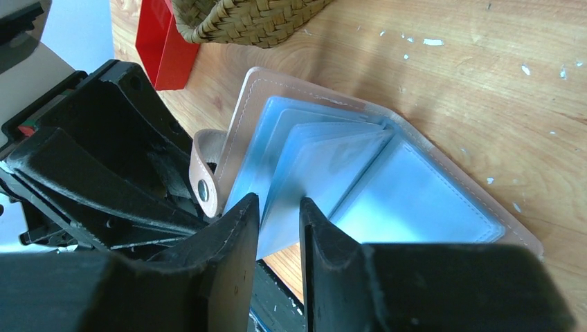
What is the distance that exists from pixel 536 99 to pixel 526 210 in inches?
1.74

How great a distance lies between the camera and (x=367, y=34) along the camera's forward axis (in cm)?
15.5

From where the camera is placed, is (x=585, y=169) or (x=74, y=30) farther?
(x=74, y=30)

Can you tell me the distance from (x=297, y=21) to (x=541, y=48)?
0.117 m

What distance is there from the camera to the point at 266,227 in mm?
144

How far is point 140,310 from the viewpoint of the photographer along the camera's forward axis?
0.043 metres

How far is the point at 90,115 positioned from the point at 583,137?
8.36 inches

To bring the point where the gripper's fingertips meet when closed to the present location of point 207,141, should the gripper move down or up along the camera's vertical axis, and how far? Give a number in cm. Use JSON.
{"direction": "up", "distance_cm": 2.9}

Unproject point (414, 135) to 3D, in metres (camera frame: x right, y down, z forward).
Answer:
(0.061, -0.014, 0.146)

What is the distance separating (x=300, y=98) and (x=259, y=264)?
199mm

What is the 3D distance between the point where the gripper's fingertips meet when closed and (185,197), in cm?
8.2

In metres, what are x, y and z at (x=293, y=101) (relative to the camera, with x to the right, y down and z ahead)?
(0.001, -0.026, 0.125)

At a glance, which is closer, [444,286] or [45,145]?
[444,286]

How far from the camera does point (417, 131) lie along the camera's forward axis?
145 millimetres

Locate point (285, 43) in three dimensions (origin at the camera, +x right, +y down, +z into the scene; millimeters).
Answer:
(-3, -82, 200)

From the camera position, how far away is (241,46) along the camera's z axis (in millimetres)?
237

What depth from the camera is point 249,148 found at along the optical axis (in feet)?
0.442

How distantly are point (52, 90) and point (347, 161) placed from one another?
14.8cm

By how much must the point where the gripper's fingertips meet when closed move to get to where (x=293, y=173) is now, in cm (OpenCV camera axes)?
(0.7, -1.4, -2.2)

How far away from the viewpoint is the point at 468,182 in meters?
0.133

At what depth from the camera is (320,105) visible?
13.3 cm

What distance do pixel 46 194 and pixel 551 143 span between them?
0.677 feet

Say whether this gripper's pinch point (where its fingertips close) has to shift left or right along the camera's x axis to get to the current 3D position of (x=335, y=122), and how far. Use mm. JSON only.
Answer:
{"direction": "right", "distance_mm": 26}

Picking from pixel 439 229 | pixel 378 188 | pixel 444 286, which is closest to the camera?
pixel 444 286

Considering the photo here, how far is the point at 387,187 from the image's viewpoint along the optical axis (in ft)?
0.515

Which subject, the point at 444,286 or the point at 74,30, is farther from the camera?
the point at 74,30

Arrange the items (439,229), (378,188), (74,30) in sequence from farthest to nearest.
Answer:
(74,30), (378,188), (439,229)
